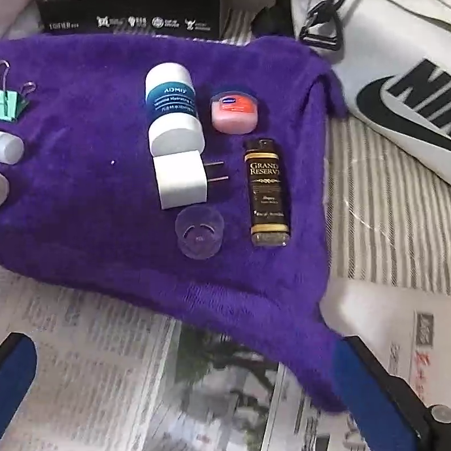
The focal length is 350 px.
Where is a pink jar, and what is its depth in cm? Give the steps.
Position in the image: (235, 111)
Opposite edges: (211, 113), (258, 113)
Size in pixels = 258 - 211 = 47 px
Real size: about 3.3 cm
Distance = focal length * real size / size in pixels = 350 * 3.3 / 47 = 24.6 cm
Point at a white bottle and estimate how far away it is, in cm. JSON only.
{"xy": [173, 109], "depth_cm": 21.4}
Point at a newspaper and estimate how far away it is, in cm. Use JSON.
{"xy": [120, 418], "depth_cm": 16.4}
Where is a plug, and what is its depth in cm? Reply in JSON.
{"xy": [182, 179], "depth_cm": 19.8}
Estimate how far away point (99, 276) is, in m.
0.168
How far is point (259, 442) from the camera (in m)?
0.155
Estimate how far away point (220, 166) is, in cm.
21.6
